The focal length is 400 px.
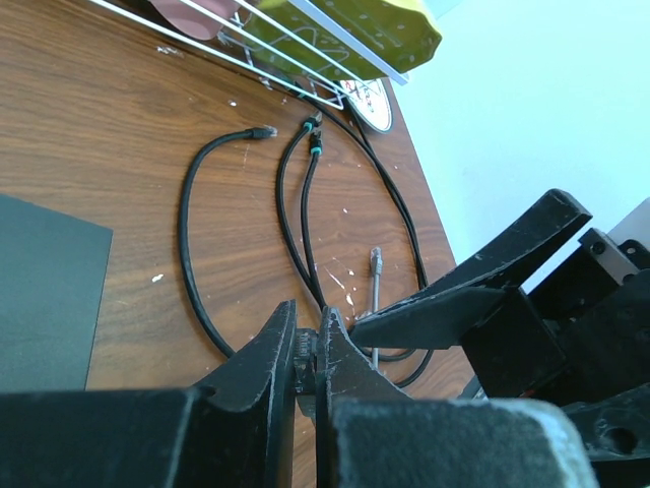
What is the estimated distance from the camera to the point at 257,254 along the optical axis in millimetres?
341

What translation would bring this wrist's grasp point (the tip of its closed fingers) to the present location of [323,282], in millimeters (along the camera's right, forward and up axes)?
(0, 257, -11)

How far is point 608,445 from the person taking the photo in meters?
0.13

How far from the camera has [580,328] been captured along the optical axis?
171 mm

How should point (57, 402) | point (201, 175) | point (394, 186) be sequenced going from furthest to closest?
1. point (394, 186)
2. point (201, 175)
3. point (57, 402)

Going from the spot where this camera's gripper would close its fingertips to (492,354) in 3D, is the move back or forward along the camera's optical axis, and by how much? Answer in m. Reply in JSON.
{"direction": "forward", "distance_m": 0.059}

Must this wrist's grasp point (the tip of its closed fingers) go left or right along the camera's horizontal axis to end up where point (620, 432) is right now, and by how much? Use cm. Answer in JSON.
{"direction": "right", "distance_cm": 10.4}

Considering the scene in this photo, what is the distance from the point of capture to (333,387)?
0.244ft

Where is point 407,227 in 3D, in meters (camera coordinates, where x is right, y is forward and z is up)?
(0.122, 0.635, 0.032)

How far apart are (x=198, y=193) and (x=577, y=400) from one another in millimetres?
276

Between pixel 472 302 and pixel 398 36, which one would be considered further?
pixel 398 36

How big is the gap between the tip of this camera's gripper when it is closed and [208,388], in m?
0.08

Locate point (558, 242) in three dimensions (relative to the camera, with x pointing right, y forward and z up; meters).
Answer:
(0.103, 0.179, 0.002)

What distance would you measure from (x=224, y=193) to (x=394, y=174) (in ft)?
1.33

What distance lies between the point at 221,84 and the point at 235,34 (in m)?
0.05

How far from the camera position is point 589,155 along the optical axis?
2.328ft

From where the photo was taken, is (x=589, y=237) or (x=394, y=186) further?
(x=394, y=186)

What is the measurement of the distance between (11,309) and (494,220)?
794mm

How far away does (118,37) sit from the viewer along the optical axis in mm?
298

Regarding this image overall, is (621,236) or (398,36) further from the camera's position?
(398,36)

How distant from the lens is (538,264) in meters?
0.19

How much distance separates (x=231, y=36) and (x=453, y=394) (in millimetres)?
533

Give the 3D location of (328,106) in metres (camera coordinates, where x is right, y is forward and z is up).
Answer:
(-0.004, 0.551, 0.196)

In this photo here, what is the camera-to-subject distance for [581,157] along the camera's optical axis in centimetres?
71.7

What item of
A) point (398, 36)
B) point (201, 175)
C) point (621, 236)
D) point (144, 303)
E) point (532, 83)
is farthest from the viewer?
point (532, 83)

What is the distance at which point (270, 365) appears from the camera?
0.286 feet

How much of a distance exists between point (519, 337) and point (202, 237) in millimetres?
224
